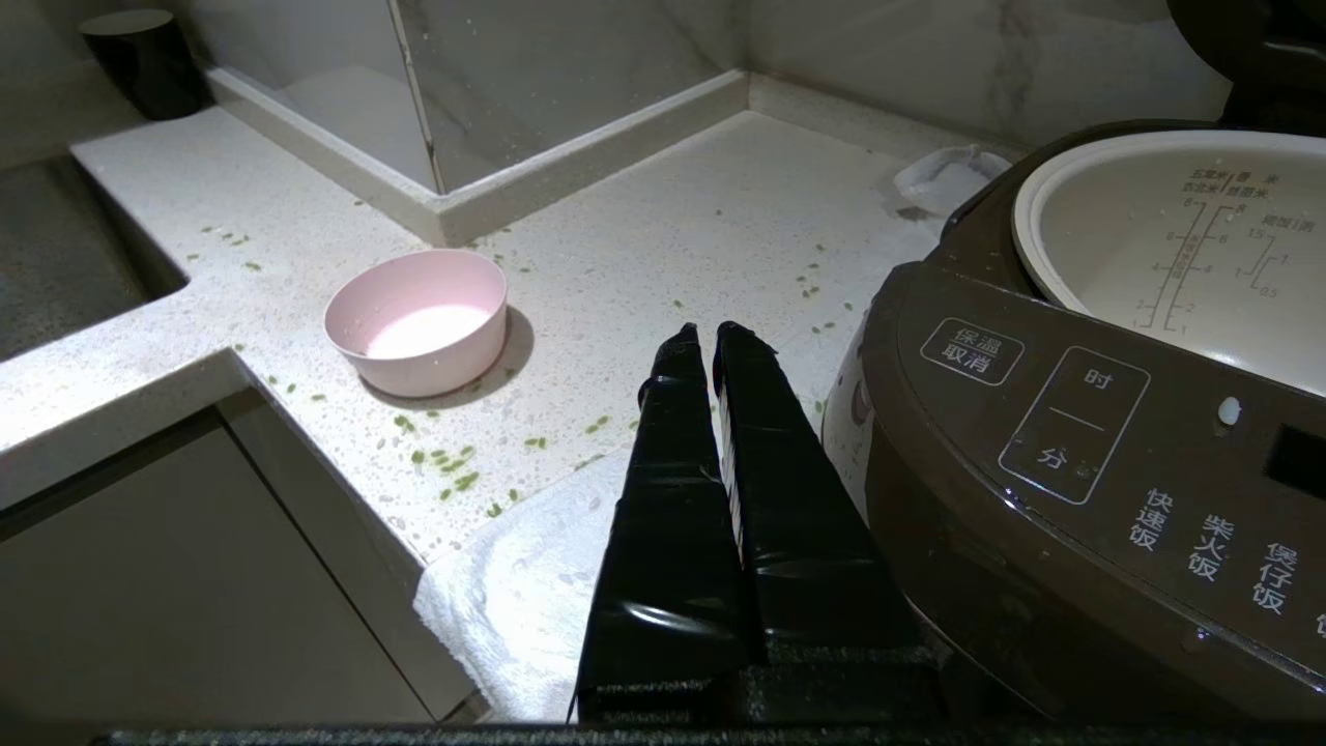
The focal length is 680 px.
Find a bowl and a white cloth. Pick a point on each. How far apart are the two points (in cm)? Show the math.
Bowl: pixel (416, 314), depth ≈ 50.7 cm
White cloth: pixel (503, 594), depth ≈ 33.9 cm
Offset across the image ≈ 18.9 cm
Depth offset = 50.7 - 33.9 = 16.8 cm
Total distance = √(offset across the image² + depth offset²) = √(18.9² + 16.8²) = 25.3 cm
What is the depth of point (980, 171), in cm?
59.1
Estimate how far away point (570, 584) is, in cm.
34.3
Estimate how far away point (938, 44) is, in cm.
63.0
